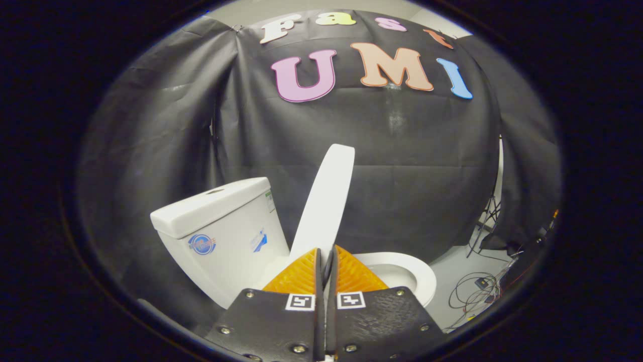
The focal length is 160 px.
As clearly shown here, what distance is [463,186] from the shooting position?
60.7 cm

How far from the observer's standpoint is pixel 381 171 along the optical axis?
66.7 cm

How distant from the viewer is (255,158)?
73.1cm

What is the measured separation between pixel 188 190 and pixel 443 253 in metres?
1.362

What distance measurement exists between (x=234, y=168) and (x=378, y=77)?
2.596 feet

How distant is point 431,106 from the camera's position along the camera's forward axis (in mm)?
547

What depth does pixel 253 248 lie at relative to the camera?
1.090ft

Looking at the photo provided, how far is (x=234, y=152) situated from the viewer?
646mm

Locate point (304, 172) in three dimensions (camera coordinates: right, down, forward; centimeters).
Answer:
(-9.6, -7.7, 73.4)

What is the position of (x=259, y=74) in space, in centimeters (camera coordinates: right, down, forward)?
(-35.9, -70.8, 63.9)

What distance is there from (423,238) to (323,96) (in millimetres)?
928

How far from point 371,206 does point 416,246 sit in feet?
1.238

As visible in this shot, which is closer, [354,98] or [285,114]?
[354,98]

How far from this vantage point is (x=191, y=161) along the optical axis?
0.467m

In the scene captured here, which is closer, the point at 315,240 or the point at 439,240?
the point at 315,240

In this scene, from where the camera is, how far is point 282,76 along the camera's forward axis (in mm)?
633

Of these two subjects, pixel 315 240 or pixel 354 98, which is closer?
pixel 315 240

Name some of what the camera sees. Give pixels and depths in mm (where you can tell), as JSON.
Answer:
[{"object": "raised lid", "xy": [326, 200]}, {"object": "tank", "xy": [220, 225], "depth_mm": 248}]
